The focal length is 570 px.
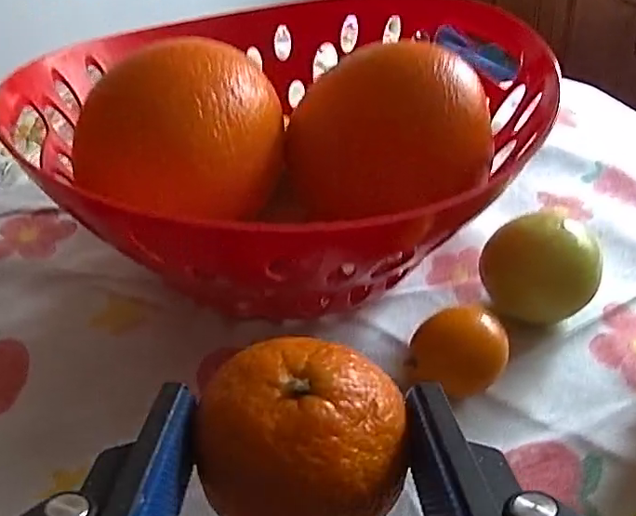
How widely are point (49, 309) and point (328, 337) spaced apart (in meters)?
0.138

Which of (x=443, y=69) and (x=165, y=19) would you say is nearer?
(x=443, y=69)

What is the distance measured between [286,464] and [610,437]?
161mm

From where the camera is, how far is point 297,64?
1.120 feet

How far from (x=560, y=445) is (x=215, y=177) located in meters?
0.161

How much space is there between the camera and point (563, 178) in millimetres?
342

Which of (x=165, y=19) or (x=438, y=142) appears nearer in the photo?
(x=438, y=142)

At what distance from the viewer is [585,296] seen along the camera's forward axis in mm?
228

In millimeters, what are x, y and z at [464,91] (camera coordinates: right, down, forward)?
(56, -63, 205)

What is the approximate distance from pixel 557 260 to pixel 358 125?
10.0 cm

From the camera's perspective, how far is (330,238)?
6.41 inches

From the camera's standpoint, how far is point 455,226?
190 millimetres

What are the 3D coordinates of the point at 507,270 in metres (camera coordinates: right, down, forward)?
(0.079, 0.005, 0.229)

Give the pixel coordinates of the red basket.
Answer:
(272, 258)

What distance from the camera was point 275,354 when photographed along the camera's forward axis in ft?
0.362

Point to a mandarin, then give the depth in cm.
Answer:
[300,443], 9.7 cm

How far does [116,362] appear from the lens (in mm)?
234

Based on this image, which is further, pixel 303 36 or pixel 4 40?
pixel 4 40

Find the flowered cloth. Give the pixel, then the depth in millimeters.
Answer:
[31, 341], 242 millimeters

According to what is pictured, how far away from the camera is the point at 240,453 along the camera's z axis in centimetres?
9.8
